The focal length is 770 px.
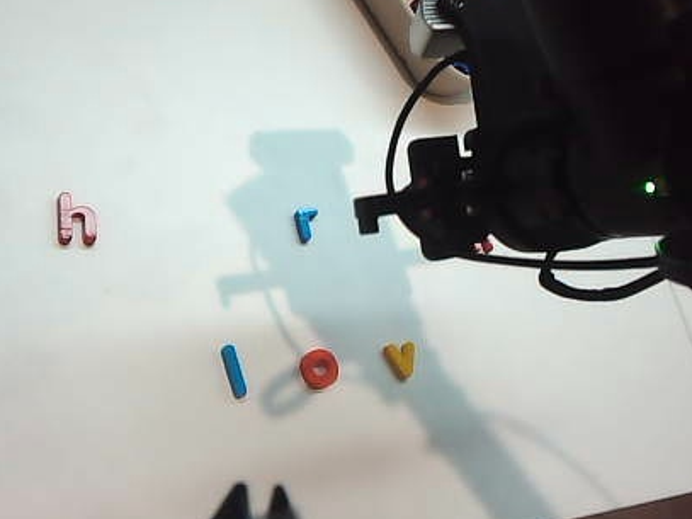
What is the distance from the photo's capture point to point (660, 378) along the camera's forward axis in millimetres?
641

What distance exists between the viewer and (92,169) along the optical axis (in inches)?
18.59

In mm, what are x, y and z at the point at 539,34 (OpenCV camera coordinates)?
(69, -80, 272)

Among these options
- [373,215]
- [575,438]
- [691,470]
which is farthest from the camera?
[691,470]

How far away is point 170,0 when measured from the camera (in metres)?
0.552

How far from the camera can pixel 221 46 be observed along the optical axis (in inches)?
22.00

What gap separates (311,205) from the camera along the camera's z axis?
0.541 metres

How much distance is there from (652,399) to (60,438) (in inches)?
17.67

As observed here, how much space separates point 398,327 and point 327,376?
0.072 metres

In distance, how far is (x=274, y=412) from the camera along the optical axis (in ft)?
1.536

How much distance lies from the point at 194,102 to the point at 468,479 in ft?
1.021

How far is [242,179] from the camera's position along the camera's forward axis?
0.522 meters

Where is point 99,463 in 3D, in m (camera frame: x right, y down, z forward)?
(-0.129, 0.106, 0.411)

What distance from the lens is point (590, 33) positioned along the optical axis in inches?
10.09

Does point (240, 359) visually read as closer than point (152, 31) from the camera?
Yes

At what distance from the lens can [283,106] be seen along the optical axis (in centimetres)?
56.5

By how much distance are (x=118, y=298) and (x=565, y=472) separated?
12.96 inches

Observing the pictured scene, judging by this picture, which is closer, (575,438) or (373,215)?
(373,215)

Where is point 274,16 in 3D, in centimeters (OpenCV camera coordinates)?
(-5.6, -19.2, 59.5)

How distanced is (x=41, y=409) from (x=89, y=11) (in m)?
0.270

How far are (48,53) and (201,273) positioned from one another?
6.85 inches

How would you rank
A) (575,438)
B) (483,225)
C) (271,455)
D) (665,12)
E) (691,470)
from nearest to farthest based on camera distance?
1. (665,12)
2. (483,225)
3. (271,455)
4. (575,438)
5. (691,470)

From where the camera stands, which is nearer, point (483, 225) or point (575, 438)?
point (483, 225)
